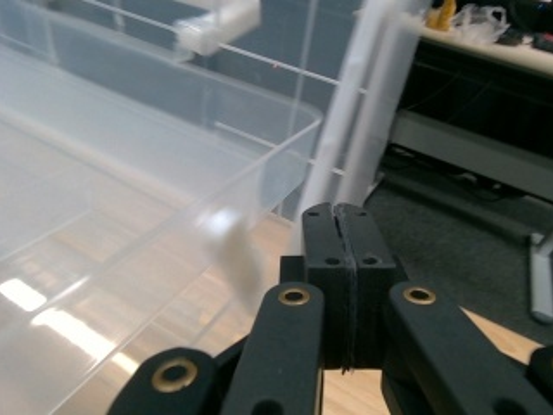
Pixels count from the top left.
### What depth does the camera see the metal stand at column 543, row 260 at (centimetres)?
The camera is 132.5 centimetres from the metal stand at column 543, row 260.

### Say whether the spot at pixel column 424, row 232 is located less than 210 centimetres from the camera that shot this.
Yes.

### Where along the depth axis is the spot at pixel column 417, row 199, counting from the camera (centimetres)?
About 157.3 centimetres.

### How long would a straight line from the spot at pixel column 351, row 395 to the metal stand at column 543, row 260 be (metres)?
About 1.430 metres, straight-line.

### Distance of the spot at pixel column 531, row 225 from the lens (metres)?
Roughly 1.523 metres from the viewpoint.

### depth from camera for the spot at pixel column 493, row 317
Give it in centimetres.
The depth is 111.2 centimetres.

